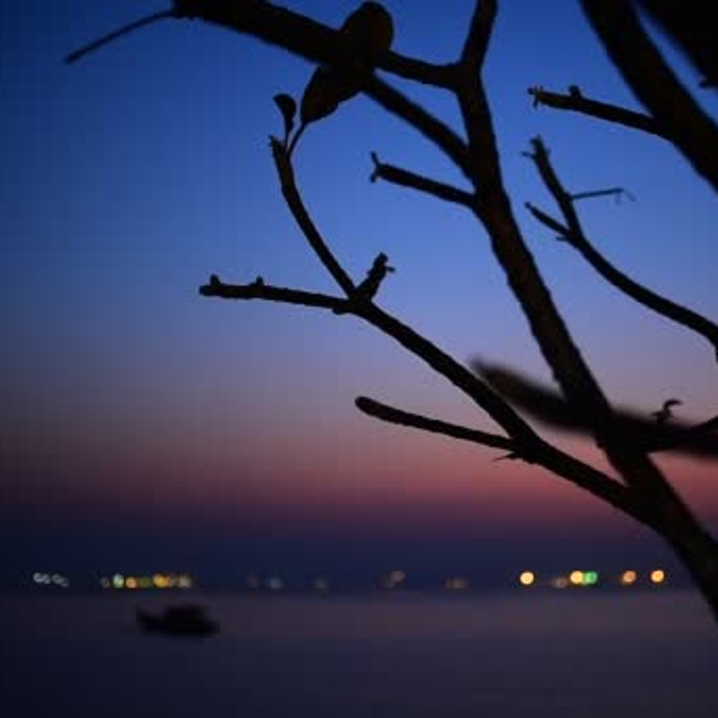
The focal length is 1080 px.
Longest visible extent of the tree branch at (433,425) (mm)? Roughly is fine.
166
